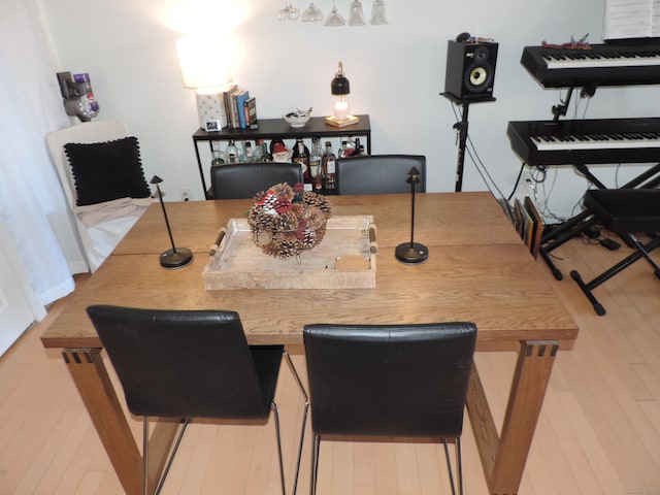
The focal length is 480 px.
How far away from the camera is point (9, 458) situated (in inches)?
81.2

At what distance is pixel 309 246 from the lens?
1.69 meters

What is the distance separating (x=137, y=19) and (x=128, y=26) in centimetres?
8

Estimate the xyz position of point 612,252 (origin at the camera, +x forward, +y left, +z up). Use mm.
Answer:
(3223, -1889, -31)

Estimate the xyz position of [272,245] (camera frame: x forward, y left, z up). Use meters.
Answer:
(1.67, 0.20, 0.01)

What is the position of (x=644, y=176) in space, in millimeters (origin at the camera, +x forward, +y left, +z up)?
(3002, -1959, 441)

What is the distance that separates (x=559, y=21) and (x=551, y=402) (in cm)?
226

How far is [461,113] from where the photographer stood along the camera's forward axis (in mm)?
3230

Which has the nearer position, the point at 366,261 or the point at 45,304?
the point at 366,261

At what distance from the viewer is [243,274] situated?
162cm

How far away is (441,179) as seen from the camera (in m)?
3.49

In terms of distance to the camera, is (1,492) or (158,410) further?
(1,492)

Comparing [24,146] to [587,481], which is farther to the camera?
[24,146]

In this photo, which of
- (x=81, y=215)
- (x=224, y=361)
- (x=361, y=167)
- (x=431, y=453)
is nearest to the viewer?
(x=224, y=361)

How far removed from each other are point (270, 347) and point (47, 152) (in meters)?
2.06

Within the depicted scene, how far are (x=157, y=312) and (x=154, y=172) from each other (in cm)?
246

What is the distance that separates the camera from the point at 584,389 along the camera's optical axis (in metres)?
2.23

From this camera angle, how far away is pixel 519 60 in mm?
3061

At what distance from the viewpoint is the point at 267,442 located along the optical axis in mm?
2066

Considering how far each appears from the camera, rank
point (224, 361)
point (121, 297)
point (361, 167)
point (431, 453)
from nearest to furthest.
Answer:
point (224, 361) < point (121, 297) < point (431, 453) < point (361, 167)

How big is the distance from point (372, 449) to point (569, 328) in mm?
1004

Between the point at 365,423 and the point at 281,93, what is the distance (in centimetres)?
240

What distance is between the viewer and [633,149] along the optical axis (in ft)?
8.80
